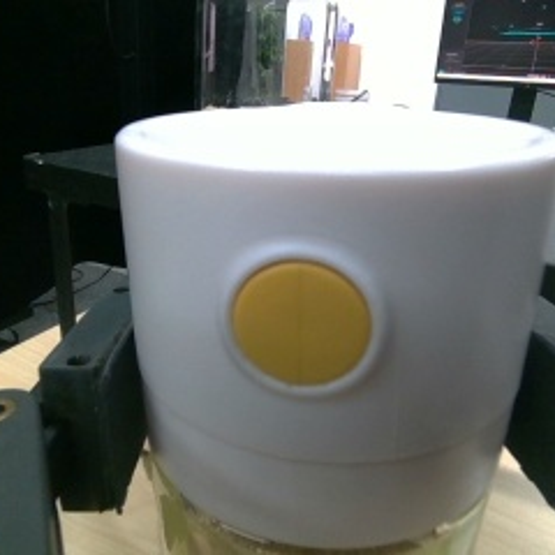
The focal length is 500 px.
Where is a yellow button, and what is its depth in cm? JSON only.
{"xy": [301, 324], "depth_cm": 5.6}
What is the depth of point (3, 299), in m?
1.439
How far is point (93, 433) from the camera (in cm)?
7.0
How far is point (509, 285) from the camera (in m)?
0.060
